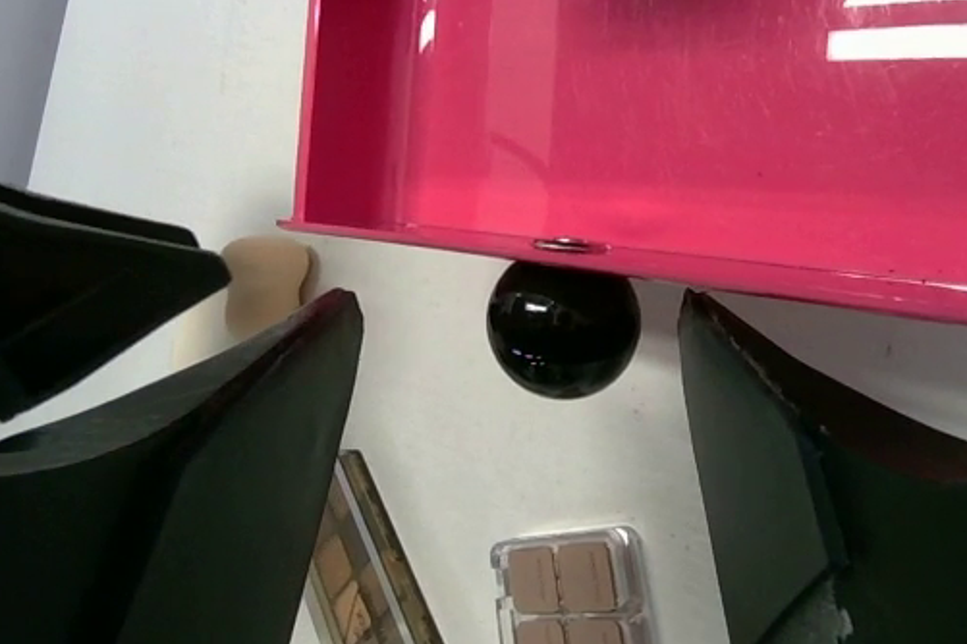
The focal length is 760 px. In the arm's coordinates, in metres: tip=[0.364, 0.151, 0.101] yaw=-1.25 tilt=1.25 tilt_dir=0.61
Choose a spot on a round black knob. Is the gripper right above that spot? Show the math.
Round black knob: pixel (562, 326)
Spot straight below the gripper: (518, 311)
Error right in the picture: about 0.012 m
Error up in the picture: about -0.005 m
Picture right, in the arm's axes = (cos(yaw), sin(yaw)) = (cos(-1.25), sin(-1.25)) = (0.315, -0.949)
Picture up, in the arm's axes = (-sin(yaw), cos(yaw)) = (0.949, 0.315)
Move = error right * picture right + error up * picture up = 0.012 * (0.315, -0.949) + (-0.005) * (0.949, 0.315) = (-0.001, -0.013) m
Target = tip + move = (0.364, 0.151) + (-0.001, -0.013) = (0.363, 0.138) m
Length of the move = sqrt((-0.001)^2 + (-0.013)^2) = 0.013 m
Lined up (within 0.02 m)? 0.013 < 0.02, so yes
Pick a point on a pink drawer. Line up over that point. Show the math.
Pink drawer: pixel (705, 4)
Spot straight below the gripper: (518, 311)
Error right in the picture: about 0.037 m
Error up in the picture: about 0.059 m
Picture right, in the arm's axes = (cos(yaw), sin(yaw)) = (cos(-1.25), sin(-1.25)) = (0.315, -0.949)
Picture up, in the arm's axes = (-sin(yaw), cos(yaw)) = (0.949, 0.315)
Move = error right * picture right + error up * picture up = 0.037 * (0.315, -0.949) + 0.059 * (0.949, 0.315) = (0.068, -0.017) m
Target = tip + move = (0.364, 0.151) + (0.068, -0.017) = (0.432, 0.134) m
Length of the move = sqrt(0.068^2 + (-0.017)^2) = 0.070 m
Lined up already (within 0.02 m)? 0.070 >= 0.02, so no
